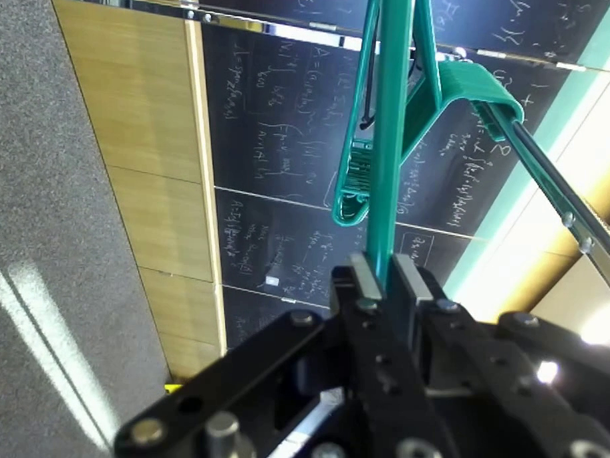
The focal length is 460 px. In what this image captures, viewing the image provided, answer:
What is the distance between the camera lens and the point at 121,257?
317.6cm

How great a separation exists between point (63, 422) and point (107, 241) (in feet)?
3.83

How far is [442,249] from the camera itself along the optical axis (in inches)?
106.95

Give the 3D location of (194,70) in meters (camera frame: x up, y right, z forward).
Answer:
(0.730, -0.509, 2.089)

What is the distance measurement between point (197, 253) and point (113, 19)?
1643 mm

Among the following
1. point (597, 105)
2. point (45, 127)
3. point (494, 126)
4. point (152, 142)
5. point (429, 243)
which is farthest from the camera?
point (429, 243)

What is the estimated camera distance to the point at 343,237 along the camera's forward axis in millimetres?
2783

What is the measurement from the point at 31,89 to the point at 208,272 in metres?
1.75

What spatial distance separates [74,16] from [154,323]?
2.81 meters

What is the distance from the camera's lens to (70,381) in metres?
2.80

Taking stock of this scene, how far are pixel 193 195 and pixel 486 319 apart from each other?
2105 millimetres

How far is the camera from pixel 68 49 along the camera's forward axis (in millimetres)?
2140

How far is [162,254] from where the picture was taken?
3.30 m

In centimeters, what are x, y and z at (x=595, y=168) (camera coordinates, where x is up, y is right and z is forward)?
(27.4, 132.2, 213.2)

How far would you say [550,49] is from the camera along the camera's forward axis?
1.77 m

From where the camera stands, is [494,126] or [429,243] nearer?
[494,126]

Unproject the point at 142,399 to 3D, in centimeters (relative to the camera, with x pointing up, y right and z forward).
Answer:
(-159.0, -151.6, 421.9)

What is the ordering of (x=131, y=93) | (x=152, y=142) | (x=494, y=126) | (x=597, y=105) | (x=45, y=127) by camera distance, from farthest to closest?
(x=152, y=142) → (x=131, y=93) → (x=45, y=127) → (x=597, y=105) → (x=494, y=126)

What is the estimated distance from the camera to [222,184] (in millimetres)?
2634

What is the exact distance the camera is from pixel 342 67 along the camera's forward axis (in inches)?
77.42

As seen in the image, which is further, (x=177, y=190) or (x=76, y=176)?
(x=177, y=190)

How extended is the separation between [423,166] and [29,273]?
2.02 metres

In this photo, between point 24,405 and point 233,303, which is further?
point 233,303
